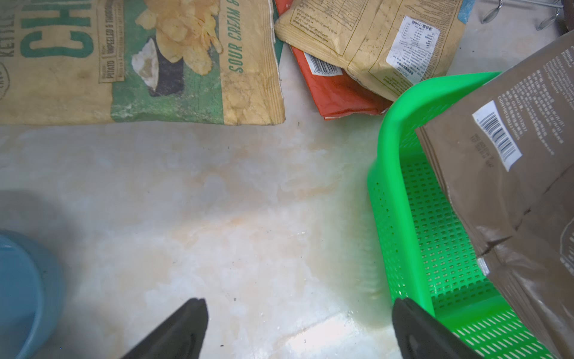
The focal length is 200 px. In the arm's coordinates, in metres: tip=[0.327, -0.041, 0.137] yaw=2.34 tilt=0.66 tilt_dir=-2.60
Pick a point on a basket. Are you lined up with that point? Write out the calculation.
Basket: pixel (431, 267)
Where the gripper would land if it went straight down: (273, 259)
Offset right in the image: about 0.190 m
Offset up in the image: about -0.014 m
Image right, in the arm's axes = (cos(yaw), sin(yaw)) = (cos(2.34), sin(2.34)) = (-0.696, 0.718)
Image up, in the arm's axes = (-sin(yaw), cos(yaw)) = (-0.718, -0.696)
Move = offset right * image right + offset up * image up = 0.190 * (-0.696, 0.718) + (-0.014) * (-0.718, -0.696) = (-0.122, 0.146) m
Goal = tip + move = (0.327, -0.041) + (-0.122, 0.146) = (0.205, 0.105) m
Distance to move = sqrt((-0.122)^2 + 0.146^2) = 0.190 m
Lined up (within 0.02 m)? 0.190 >= 0.02, so no
